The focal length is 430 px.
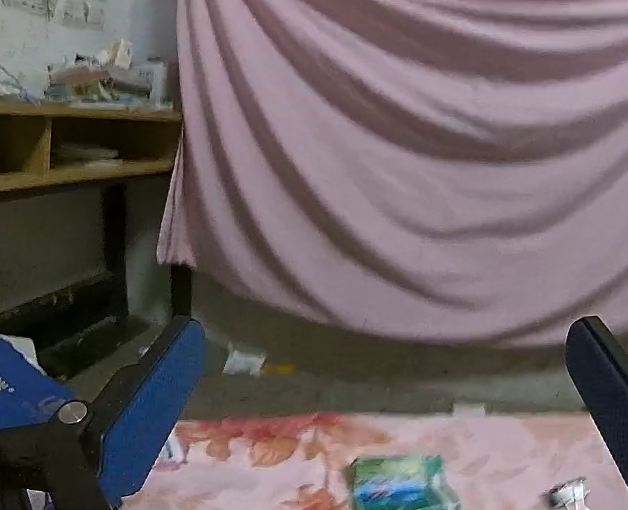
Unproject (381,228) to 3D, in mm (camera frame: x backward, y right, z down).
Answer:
(-1020, 160, -64)

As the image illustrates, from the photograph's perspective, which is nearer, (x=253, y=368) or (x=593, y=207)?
(x=593, y=207)

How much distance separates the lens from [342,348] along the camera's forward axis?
123.4 centimetres

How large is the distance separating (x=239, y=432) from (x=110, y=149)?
2.986ft

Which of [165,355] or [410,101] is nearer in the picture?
[165,355]

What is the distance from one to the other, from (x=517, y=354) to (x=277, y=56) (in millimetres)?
1040

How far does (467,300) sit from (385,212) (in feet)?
0.969

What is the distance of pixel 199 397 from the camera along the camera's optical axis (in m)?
1.085

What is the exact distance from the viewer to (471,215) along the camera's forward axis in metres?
0.978

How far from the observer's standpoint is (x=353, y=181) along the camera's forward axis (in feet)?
3.363

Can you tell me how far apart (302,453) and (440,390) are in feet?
3.301

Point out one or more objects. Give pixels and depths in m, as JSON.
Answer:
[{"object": "flat green packet", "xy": [404, 496], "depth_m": 0.245}, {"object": "draped pink sheet", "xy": [471, 147], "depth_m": 0.946}]

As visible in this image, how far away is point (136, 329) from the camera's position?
1.365 meters

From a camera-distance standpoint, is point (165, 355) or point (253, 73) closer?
point (165, 355)

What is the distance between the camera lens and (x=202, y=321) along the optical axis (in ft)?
4.443

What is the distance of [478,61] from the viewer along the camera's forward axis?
0.895m

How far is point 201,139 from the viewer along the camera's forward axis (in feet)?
3.497

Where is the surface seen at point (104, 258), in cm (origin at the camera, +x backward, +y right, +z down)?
(-138.3, -73.8, 3.3)
